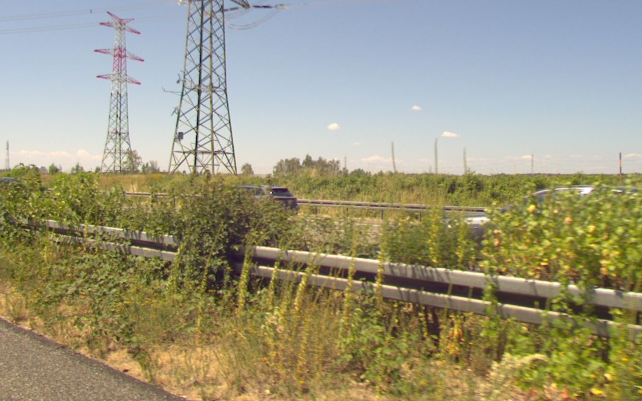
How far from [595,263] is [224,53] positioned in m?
68.0

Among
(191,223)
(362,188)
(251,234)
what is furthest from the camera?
(362,188)

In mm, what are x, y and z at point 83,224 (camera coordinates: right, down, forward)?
(-3224, 318, 7654)

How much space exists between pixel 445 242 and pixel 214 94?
221 feet

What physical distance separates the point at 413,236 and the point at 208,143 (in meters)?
61.1

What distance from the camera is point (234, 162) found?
227 feet

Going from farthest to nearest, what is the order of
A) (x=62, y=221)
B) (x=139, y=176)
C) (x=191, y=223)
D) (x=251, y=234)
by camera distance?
(x=139, y=176) > (x=251, y=234) > (x=62, y=221) > (x=191, y=223)

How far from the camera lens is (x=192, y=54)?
215 ft

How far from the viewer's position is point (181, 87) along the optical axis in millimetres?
65881

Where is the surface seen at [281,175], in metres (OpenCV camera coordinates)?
(-2.60, -1.59, 37.01)

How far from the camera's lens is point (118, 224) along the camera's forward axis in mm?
7514

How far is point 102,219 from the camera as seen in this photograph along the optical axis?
7700 mm

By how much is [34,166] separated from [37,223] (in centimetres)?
126

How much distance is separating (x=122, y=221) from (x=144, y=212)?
0.29m

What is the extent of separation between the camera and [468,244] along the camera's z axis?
441 cm

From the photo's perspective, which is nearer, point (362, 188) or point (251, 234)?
point (251, 234)

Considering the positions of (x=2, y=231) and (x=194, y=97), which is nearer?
(x=2, y=231)

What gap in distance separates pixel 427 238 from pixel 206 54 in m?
64.0

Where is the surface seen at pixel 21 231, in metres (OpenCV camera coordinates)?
(-4.71, 0.48, 8.85)

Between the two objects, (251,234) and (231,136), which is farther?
(231,136)

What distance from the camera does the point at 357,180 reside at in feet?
111

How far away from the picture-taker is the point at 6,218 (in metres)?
8.79

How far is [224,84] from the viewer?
68.4 metres
